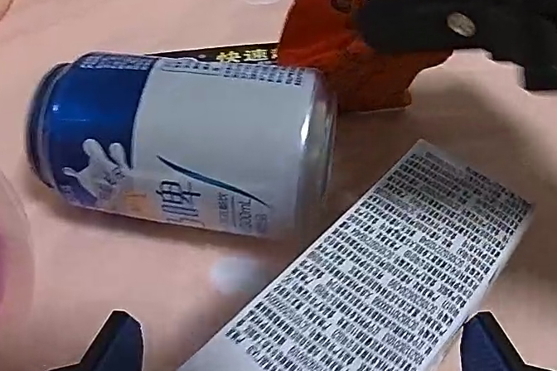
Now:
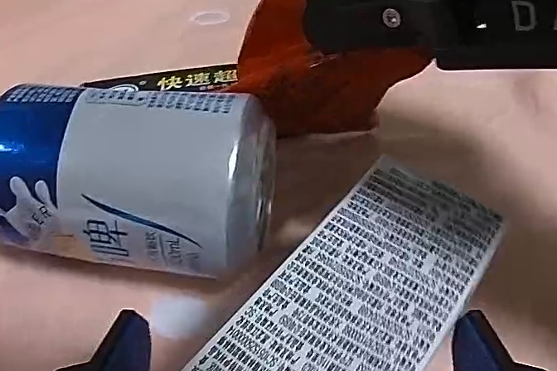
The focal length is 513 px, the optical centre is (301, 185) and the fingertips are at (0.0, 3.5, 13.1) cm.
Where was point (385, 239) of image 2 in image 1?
[417, 219]
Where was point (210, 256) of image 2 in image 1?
[278, 217]
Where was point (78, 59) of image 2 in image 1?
[131, 33]
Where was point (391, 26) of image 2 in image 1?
[462, 33]
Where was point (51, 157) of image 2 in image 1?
[126, 121]
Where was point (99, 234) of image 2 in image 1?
[171, 195]
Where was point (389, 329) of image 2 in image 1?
[416, 303]
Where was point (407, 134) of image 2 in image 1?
[442, 112]
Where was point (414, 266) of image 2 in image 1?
[443, 245]
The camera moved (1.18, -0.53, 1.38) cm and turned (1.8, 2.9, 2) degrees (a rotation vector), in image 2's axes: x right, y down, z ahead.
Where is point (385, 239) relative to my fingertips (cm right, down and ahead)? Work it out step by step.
Match in image 1: (417, 219)
Lens distortion: too large to triangulate
Estimated depth ≈ 14.0 cm
Right of the camera = (x - centre x) × depth / focal length = (385 - 301) × 14.0 / 513 = 2.3 cm
Down from the camera = (y - centre y) × depth / focal length = (239 - 185) × 14.0 / 513 = 1.5 cm
From the fingertips = (right, down, depth) - fingertips = (2.3, 1.5, 14.0) - (0.0, 3.5, 13.1) = (2.3, -2.0, 0.9) cm
Would the fingertips close on that exact spot? maybe
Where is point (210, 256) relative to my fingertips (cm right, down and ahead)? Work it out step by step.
Match in image 1: (278, 217)
Lens distortion: small
Corrected for the turn = (278, 217) rotated by (-1.8, -2.9, -2) degrees = (253, 235)
Parallax in x = 253 - 210 = 43 px
Pixels from centre = 253 - 301 = -48 px
Depth = (focal length × move right - pixels from centre × move ahead) / parallax = (513 × 1.18 - (-48) × 1.38) / 43 = (605.34 - (-66.24)) / 43 = 671.58 / 43 = 15.6 cm
Right of the camera = (x - centre x) × depth / focal length = (210 - 301) × 15.6 / 513 = -2.8 cm
Down from the camera = (y - centre y) × depth / focal length = (256 - 185) × 15.6 / 513 = 2.2 cm
From the fingertips = (right, down, depth) - fingertips = (-2.8, 2.2, 15.6) - (0.0, 3.5, 13.1) = (-2.8, -1.3, 2.5) cm
Would the fingertips close on that exact spot? no
